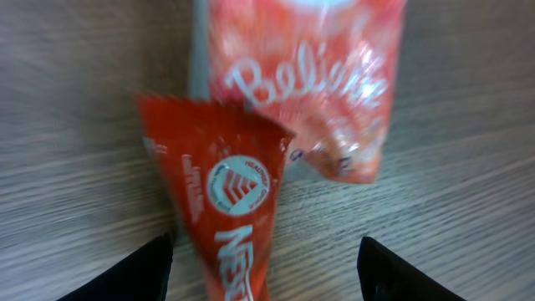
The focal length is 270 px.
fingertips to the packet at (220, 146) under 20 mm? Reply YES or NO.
NO

